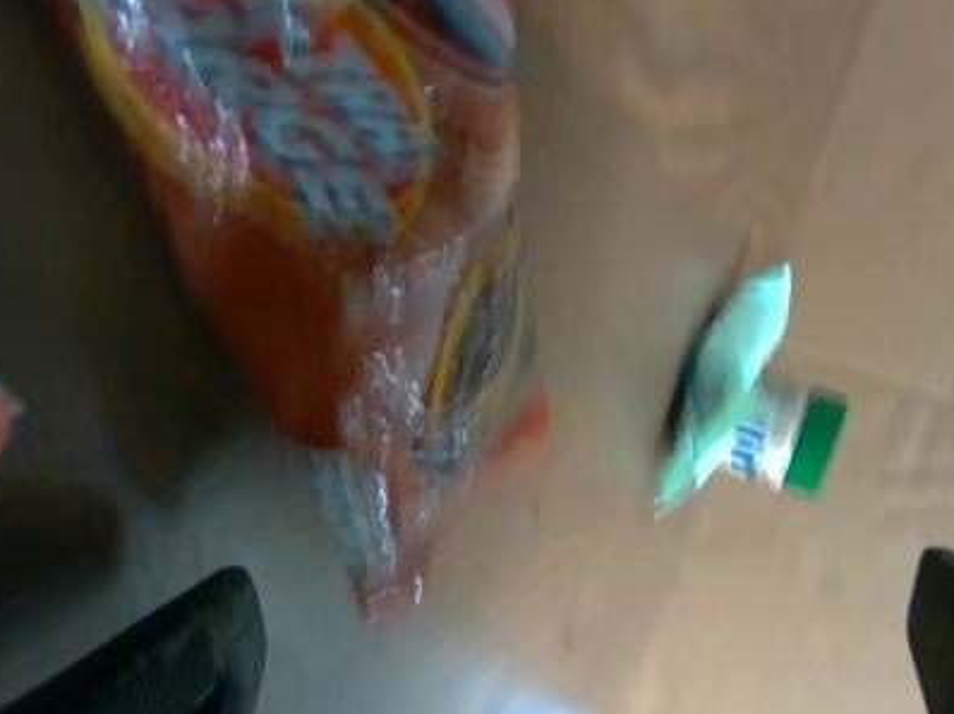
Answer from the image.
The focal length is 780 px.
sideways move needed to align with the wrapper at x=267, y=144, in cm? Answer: left: 2.6cm
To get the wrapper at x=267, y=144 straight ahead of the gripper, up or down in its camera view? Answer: up
